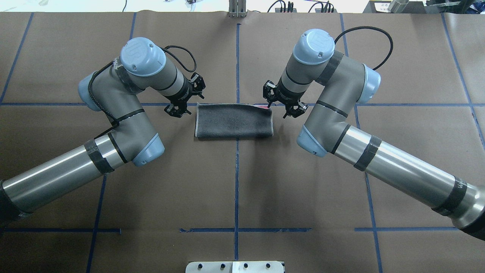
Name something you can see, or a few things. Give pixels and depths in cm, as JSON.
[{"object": "small metal cup", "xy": [395, 6], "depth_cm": 108.1}, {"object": "white base mounting plate", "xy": [213, 266], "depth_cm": 70.6}, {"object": "aluminium frame post", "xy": [237, 8], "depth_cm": 98.9}]
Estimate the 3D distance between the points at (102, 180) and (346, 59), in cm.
75.1
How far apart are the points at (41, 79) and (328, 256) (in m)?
1.10
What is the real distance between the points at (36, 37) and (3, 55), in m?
0.12
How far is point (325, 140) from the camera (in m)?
0.57
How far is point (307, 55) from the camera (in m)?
0.54
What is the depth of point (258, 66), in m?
0.96
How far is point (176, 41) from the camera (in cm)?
98.4
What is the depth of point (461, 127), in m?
0.87
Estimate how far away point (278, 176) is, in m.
0.81
